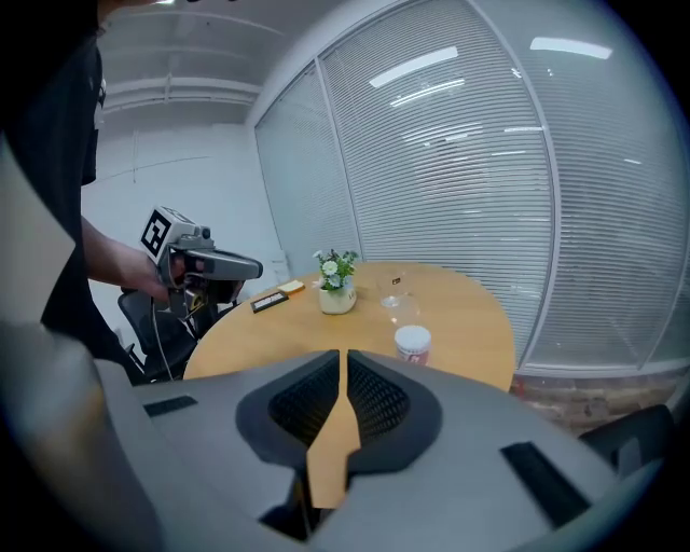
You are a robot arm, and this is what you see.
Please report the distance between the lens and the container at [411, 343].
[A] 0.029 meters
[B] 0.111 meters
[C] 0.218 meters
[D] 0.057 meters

[C] 0.218 meters

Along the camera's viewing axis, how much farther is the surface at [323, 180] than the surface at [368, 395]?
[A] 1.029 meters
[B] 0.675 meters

[A] 1.029 meters

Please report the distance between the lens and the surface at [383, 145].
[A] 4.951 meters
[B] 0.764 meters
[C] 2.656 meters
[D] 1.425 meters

[B] 0.764 meters

